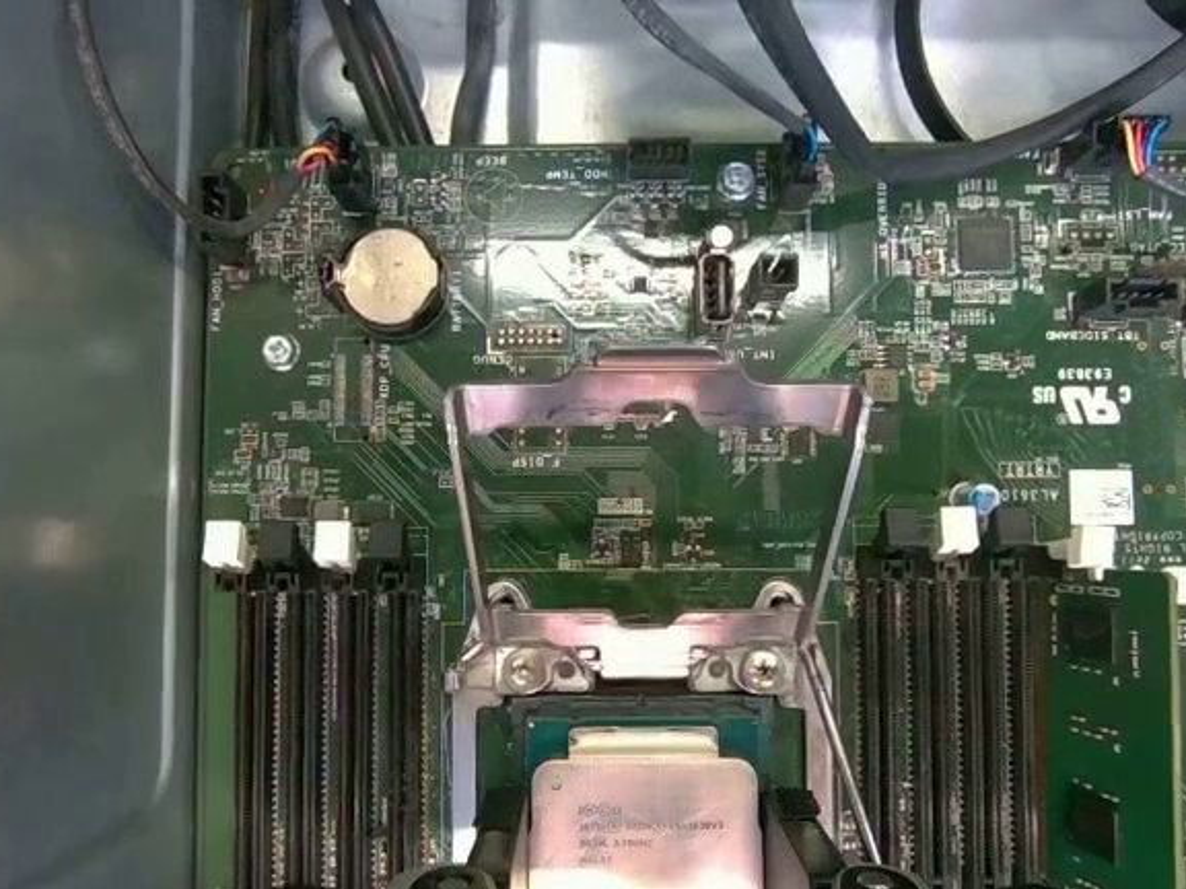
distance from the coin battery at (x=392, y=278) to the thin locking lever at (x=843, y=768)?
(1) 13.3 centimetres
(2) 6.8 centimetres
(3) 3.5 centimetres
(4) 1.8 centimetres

(1)

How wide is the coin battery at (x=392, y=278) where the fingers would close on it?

2.2 centimetres

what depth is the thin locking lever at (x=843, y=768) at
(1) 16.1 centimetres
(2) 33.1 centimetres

(1)

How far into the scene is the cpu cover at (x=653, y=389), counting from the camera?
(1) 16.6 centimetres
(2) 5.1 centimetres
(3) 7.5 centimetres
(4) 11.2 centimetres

(1)

